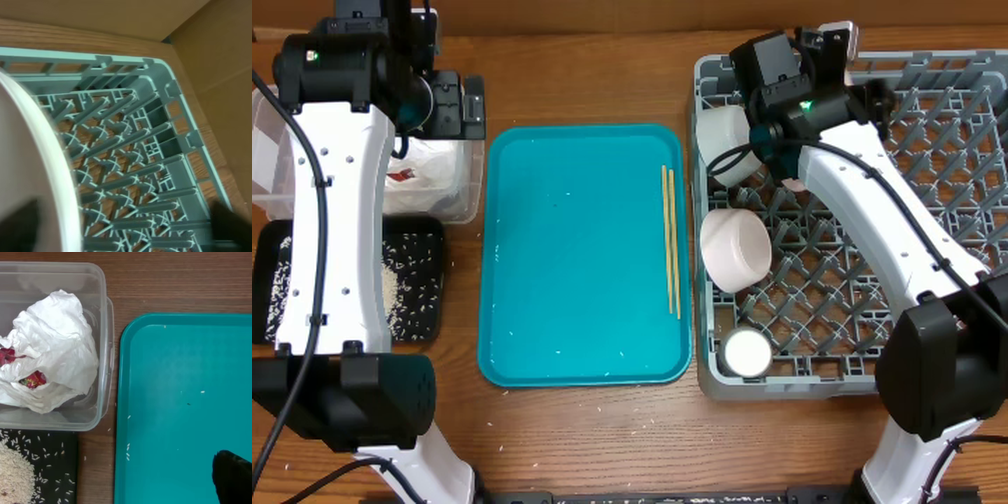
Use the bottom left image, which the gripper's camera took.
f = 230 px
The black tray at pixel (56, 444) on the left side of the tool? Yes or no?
Yes
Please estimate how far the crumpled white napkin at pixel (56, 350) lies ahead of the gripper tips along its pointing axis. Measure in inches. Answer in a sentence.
Only counting the approach direction, the crumpled white napkin at pixel (56, 350) is forward of the fingertip plane by 9.2in.
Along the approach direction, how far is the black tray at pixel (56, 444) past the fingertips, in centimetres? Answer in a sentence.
The gripper's remaining advance to be level with the black tray at pixel (56, 444) is 19.6cm.
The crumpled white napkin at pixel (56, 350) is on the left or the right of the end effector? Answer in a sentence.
With the gripper as reference, the crumpled white napkin at pixel (56, 350) sits to the left.
